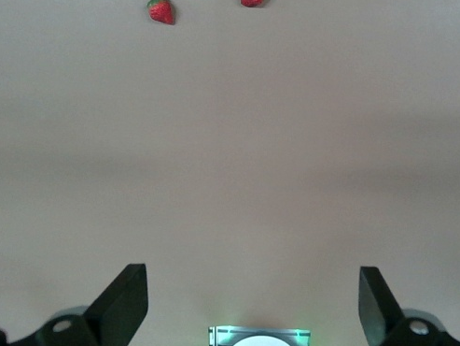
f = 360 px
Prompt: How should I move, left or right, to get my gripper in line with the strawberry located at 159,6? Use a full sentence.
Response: Aligning the TCP with the strawberry located at 159,6 requires a shift to the left.

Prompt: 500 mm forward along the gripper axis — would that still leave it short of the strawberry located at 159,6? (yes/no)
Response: No

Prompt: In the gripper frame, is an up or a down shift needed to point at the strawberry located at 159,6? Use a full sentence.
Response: For pointing at the strawberry located at 159,6, the required vertical shift in the end effector's frame is up.

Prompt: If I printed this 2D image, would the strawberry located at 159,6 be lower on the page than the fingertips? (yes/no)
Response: No.

